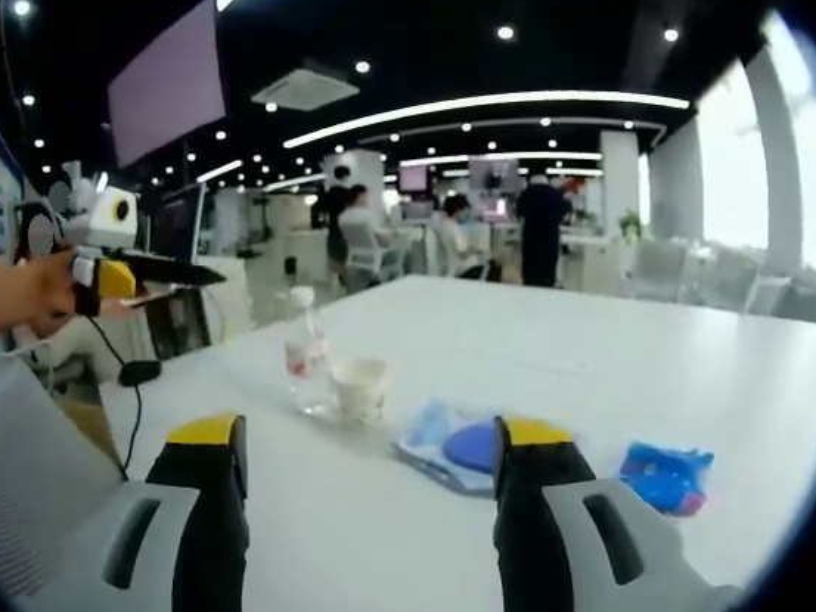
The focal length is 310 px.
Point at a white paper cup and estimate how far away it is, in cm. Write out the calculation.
Location: (354, 406)
Endpoints: (337, 391), (384, 391)
Apparent size = 384 − 337 = 47 px
Real size ≈ 5.7 cm
Depth = focal length × real size / apparent size = 310 × 5.7 / 47 = 37.6 cm
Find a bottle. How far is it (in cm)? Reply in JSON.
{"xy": [306, 341], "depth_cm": 40.2}
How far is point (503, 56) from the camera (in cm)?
256.8
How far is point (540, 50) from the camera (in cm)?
226.4
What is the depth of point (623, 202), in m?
3.970
